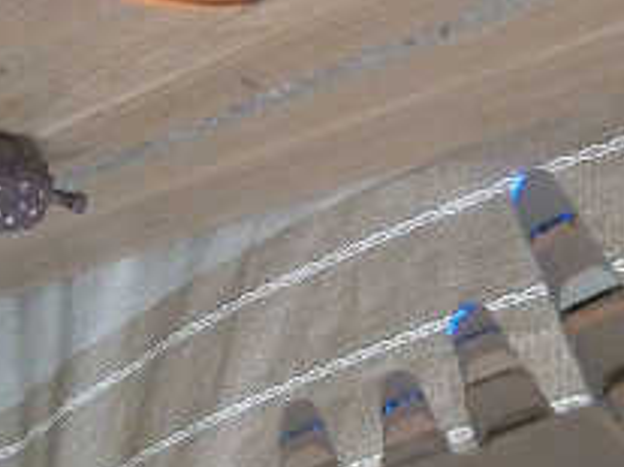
farther object (the point at column 215, row 296 | the point at column 516, row 164): point at column 215, row 296
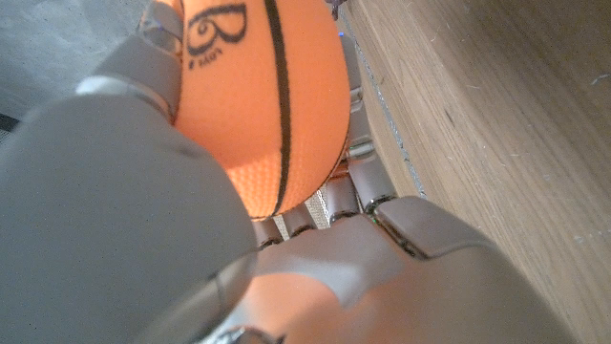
farther object (the point at column 505, row 221 | the point at column 380, row 90): point at column 380, row 90
